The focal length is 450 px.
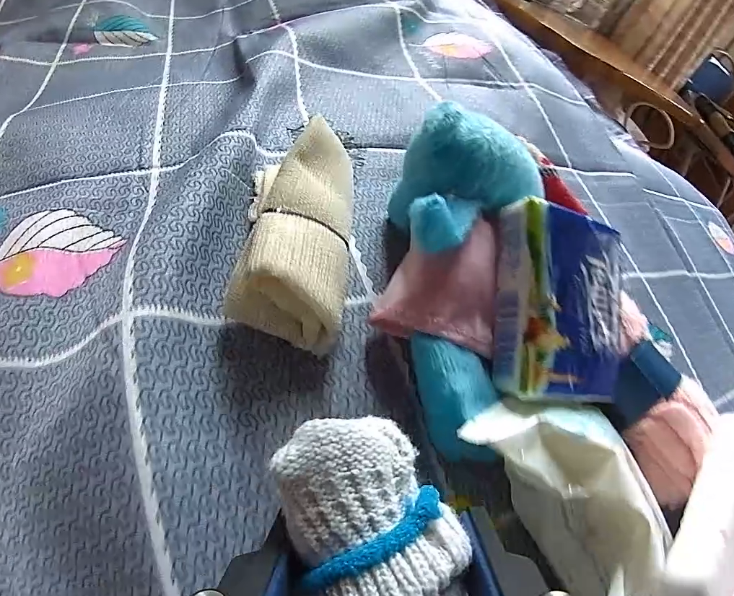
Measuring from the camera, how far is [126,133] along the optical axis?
0.221m

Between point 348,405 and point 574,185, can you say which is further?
point 574,185

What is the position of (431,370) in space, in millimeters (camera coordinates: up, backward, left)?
(-24, -148, -22)

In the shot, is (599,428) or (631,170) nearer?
(599,428)

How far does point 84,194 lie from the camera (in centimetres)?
18.4

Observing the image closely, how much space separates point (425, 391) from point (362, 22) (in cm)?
34.5

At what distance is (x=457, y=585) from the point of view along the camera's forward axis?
80 mm

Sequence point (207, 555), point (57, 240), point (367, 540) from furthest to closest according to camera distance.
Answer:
point (57, 240)
point (207, 555)
point (367, 540)

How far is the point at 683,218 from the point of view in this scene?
1.255 ft

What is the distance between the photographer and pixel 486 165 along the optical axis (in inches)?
6.78

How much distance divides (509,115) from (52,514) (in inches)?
15.34

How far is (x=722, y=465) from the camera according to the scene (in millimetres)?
115

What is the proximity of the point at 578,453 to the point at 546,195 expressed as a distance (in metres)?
0.166

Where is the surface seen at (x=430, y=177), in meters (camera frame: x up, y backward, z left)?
(0.050, -0.177, -0.025)

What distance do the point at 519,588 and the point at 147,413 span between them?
115 mm

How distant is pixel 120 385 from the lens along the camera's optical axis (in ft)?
0.405

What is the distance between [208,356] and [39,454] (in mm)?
71

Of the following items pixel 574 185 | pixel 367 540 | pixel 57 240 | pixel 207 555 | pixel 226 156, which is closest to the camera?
pixel 367 540

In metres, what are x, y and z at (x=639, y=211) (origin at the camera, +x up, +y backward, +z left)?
(0.088, -0.332, -0.232)

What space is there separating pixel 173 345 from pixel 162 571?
0.246ft

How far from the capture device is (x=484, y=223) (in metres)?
0.168

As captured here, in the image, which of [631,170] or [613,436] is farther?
[631,170]

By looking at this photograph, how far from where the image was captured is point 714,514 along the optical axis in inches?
3.83
